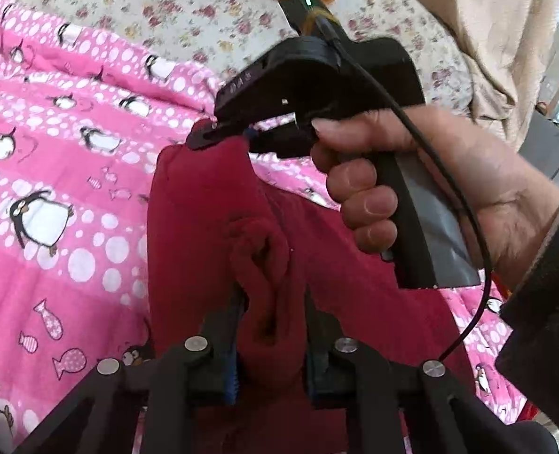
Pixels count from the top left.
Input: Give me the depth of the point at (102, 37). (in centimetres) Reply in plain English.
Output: In this image, the depth of the point at (102, 37) is roughly 32.6 centimetres.
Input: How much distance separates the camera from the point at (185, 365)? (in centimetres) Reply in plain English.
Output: In camera coordinates, the point at (185, 365) has a depth of 6.9 centimetres.
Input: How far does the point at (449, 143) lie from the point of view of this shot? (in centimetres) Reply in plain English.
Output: From the lens, the point at (449, 143) is about 11.2 centimetres away.
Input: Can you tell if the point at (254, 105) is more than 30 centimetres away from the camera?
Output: no
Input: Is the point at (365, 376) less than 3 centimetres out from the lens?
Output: no
